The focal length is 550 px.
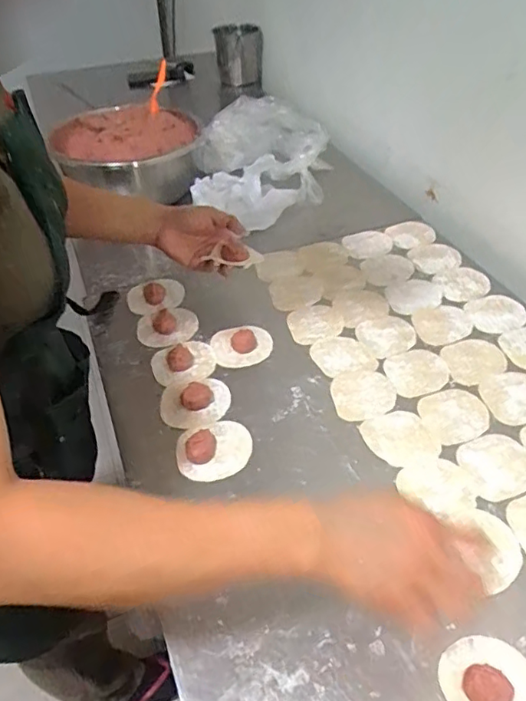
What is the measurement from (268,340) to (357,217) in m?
0.373

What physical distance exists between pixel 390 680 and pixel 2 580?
0.316 meters

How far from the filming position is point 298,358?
716mm

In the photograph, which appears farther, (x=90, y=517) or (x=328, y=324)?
(x=328, y=324)

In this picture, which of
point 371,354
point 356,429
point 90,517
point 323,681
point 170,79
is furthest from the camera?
point 170,79

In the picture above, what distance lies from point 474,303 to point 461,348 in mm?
101

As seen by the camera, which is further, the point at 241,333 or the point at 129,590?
the point at 241,333

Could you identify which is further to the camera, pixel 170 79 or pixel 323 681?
pixel 170 79

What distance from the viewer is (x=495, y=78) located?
916 millimetres

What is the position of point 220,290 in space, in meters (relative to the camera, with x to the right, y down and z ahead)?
(-0.065, -0.091, 0.835)

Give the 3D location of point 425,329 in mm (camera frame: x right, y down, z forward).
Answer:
(221, -29, 752)

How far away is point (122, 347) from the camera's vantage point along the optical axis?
730 mm

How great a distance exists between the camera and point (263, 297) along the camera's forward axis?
85.1cm

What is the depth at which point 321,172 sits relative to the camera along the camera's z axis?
3.389 feet

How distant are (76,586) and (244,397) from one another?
360mm

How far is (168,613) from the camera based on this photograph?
478 mm

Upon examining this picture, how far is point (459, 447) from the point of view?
610 mm

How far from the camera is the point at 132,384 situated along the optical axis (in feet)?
2.218

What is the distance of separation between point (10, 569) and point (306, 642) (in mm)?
270

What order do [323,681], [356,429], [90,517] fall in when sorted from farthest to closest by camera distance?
[356,429] → [323,681] → [90,517]

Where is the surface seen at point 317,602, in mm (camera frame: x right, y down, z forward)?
(48, 224, 491)

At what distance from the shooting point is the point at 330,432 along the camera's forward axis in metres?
0.633

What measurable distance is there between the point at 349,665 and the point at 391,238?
0.645 meters
